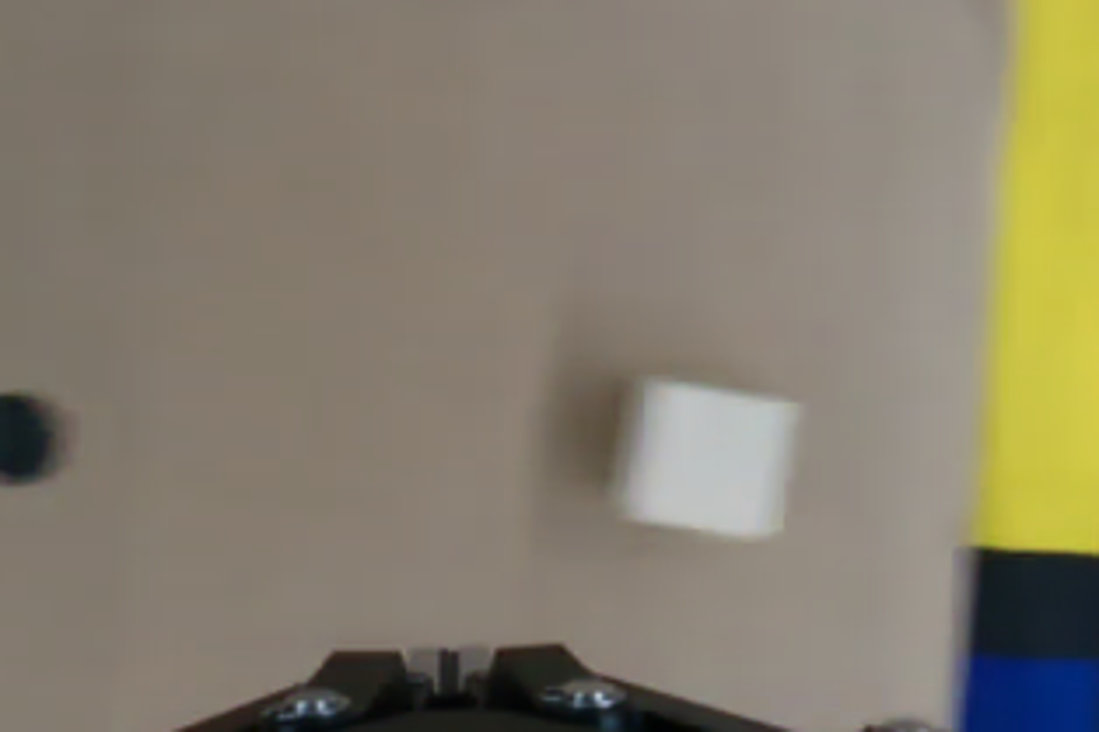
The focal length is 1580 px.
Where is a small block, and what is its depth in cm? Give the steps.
Location: (708, 439)
Edge pixels: (620, 445), (789, 472)
Apparent size = √((789 − 620)² + (472 − 445)²) = 171 px
Real size ≈ 3.9 cm
Distance = focal length × real size ÷ apparent size = 1580 × 3.9 ÷ 171 = 36.0 cm
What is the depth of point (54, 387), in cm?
37.3
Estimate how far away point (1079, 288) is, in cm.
38.5
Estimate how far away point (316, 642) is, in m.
0.378
